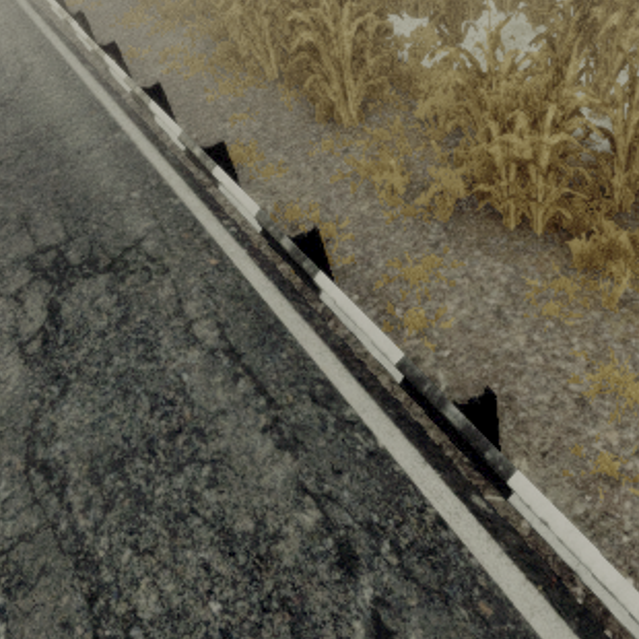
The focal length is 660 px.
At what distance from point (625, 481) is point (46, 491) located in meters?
4.15

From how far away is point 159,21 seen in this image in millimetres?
11426

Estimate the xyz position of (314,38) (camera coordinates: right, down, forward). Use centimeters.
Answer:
(-7, -320, 711)

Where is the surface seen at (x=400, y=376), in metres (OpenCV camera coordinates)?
(0.52, 0.34, 4.57)

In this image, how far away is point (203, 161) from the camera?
6468 millimetres

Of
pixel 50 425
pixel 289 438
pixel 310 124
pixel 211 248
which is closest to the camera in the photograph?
pixel 289 438

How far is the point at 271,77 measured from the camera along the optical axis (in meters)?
9.20

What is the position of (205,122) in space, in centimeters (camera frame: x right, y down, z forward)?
(-162, -280, 887)

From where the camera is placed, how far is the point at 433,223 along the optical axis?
6.60 metres

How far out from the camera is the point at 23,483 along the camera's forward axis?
527cm

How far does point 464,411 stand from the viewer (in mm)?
4161

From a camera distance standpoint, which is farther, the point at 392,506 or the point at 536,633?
the point at 392,506

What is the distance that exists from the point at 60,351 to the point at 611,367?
4683mm

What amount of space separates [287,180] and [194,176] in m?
1.25

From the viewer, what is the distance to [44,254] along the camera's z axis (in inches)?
285

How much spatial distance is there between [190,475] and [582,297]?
3.45 metres

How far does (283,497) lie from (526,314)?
96.9 inches

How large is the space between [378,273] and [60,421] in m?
3.14

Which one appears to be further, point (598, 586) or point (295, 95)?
point (295, 95)

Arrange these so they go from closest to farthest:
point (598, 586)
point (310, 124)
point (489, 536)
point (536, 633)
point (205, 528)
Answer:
point (598, 586)
point (536, 633)
point (489, 536)
point (205, 528)
point (310, 124)

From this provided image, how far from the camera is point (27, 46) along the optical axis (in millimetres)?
11987

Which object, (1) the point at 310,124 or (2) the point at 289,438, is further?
(1) the point at 310,124

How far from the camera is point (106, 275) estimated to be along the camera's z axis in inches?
268
